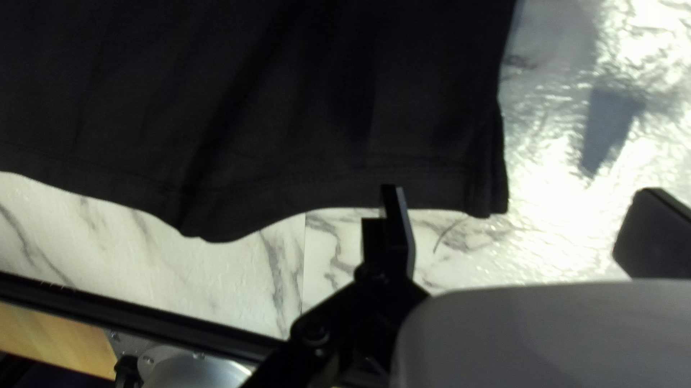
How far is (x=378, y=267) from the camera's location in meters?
0.111

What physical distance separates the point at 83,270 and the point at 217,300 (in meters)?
0.104

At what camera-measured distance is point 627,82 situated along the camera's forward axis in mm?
143

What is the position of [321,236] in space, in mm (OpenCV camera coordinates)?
(-13, 18, 218)

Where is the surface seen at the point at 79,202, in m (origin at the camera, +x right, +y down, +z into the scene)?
(-0.163, -0.002, 0.242)

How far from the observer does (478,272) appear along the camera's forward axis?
211 mm

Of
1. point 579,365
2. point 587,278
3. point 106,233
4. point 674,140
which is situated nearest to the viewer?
point 579,365

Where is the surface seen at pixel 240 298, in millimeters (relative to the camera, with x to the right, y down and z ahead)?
(-72, 64, 267)

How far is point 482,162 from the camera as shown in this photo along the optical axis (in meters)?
0.166

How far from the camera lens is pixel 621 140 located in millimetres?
155

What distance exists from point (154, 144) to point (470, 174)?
0.499ft

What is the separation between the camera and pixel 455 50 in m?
0.144

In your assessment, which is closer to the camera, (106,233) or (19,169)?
(19,169)

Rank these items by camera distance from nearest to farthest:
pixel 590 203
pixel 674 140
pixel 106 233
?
pixel 674 140 → pixel 590 203 → pixel 106 233

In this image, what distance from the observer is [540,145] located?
163mm

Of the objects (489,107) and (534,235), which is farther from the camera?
(534,235)

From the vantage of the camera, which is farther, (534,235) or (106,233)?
(106,233)

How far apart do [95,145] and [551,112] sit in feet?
0.709

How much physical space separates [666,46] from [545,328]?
0.398 ft

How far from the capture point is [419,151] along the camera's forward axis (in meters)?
0.169

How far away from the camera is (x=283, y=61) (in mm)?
156

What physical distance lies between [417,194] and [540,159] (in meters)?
0.053
